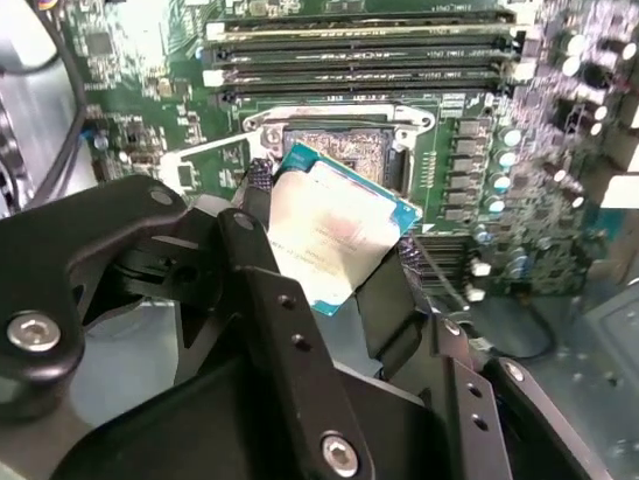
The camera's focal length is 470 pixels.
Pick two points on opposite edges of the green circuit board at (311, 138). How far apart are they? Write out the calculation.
Physical size ≈ 28.0 cm
Endpoints: (93, 138), (603, 138)
Size in pixels = 603 - 93 = 510 px
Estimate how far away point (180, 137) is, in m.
0.260
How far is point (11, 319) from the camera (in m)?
0.061
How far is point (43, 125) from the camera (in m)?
0.276
